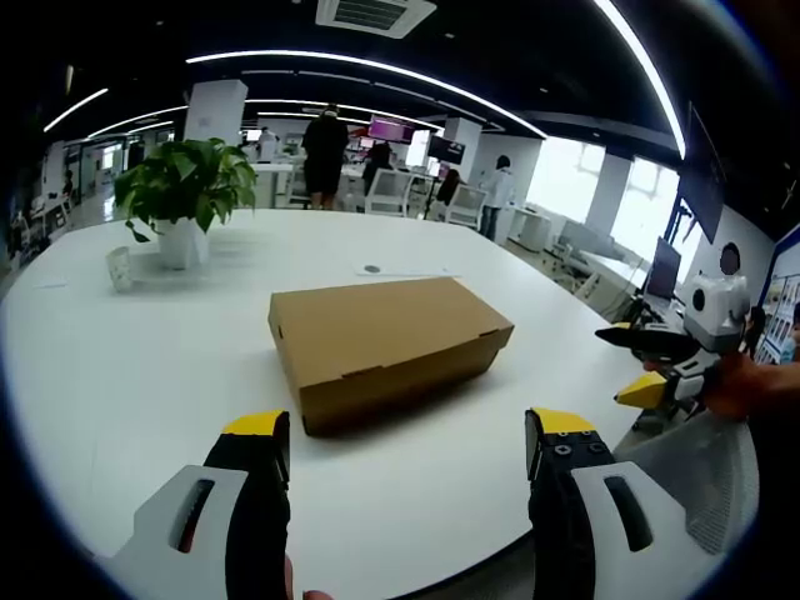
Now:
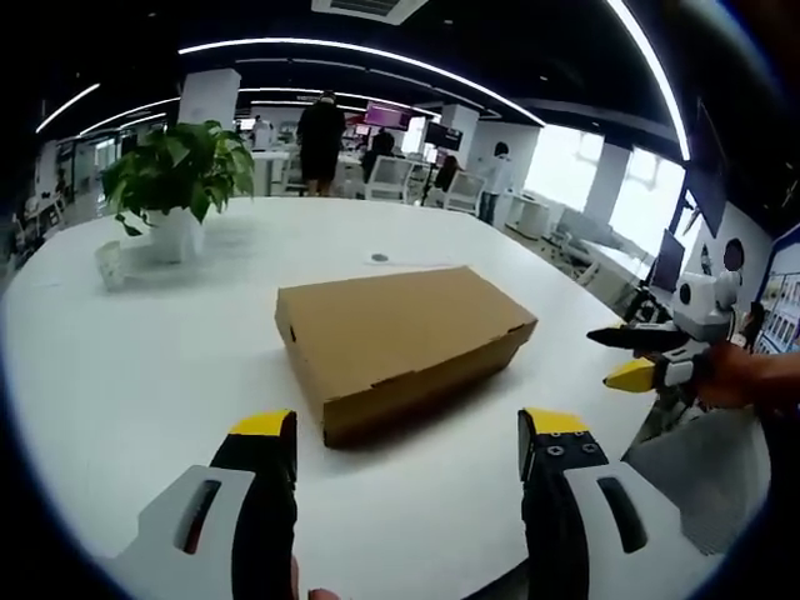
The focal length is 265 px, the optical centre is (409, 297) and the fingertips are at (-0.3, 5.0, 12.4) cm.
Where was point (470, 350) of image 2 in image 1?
[440, 350]
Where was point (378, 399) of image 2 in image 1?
[351, 390]
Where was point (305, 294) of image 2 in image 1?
[297, 298]
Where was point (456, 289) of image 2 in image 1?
[438, 296]
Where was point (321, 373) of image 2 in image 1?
[301, 365]
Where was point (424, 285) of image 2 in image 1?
[404, 293]
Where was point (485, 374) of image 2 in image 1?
[465, 375]
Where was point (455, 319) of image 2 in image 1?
[430, 323]
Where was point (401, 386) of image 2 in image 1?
[373, 379]
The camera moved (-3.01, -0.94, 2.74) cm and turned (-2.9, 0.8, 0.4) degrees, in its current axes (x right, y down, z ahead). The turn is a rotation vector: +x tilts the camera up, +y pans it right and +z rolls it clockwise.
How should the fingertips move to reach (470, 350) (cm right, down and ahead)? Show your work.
Match in image 1: (440, 350)
Lens distortion: small
With the camera's turn undone = (440, 350) rotated by (2.9, -0.8, -0.4) degrees = (436, 336)
Shift in x = 436 - 470 = -34 px
Pixels from centre = 436 - 409 = 27 px
Depth = (focal length · move right - pixels from centre · move ahead) / shift = (265 · (-3.01) - 27 · 2.74) / (-34) = (-797.65 - 73.98) / (-34) = -871.63 / (-34) = 25.6 cm
Right of the camera ≈ 6.1 cm
Down from the camera ≈ 5.3 cm
Offset = (right, down, depth) - fingertips = (6.1, 5.3, 25.6) - (-0.3, 5.0, 12.4) = (6.4, 0.3, 13.2) cm
Is that point where the fingertips would close? no
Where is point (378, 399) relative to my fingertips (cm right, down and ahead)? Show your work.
Match in image 1: (351, 390)
Lens distortion: too large to triangulate
Depth by eye ≈ 20.7 cm
Right of the camera ≈ -2.6 cm
Down from the camera ≈ 8.4 cm
Offset = (right, down, depth) - fingertips = (-2.6, 8.4, 20.7) - (-0.3, 5.0, 12.4) = (-2.3, 3.4, 8.3) cm
Is that point where the fingertips would close? no
